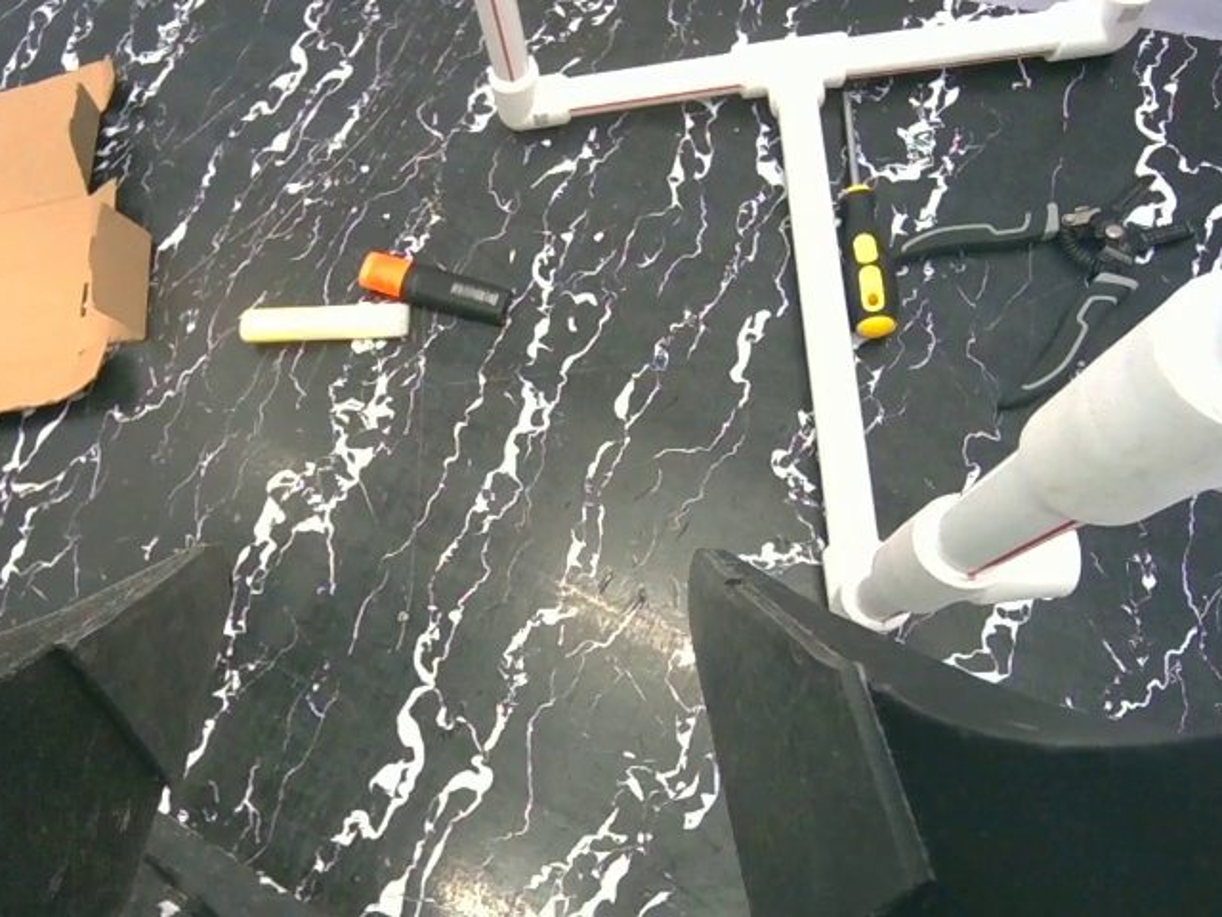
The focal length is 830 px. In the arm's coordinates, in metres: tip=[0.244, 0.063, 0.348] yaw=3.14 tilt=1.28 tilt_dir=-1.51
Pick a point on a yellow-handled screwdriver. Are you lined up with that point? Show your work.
Yellow-handled screwdriver: at (865, 268)
Going straight down, the gripper lands at: (600, 729)
Gap right in the picture ~ 0.174 m
Gap up in the picture ~ 0.251 m
Picture right, in the arm's axes = (cos(yaw), sin(yaw)) = (cos(3.14), sin(3.14)) = (-1.000, 0.002)
Picture up, in the arm's axes = (-sin(yaw), cos(yaw)) = (-0.002, -1.000)
Move = gap right * picture right + gap up * picture up = 0.174 * (-1.000, 0.002) + 0.251 * (-0.002, -1.000) = (-0.175, -0.251) m
Target = tip + move = (0.244, 0.063) + (-0.175, -0.251) = (0.069, -0.188) m
Distance to move = sqrt((-0.175)**2 + (-0.251)**2) = 0.306 m
Lined up (within 0.02 m)? 0.306 >= 0.02, so no
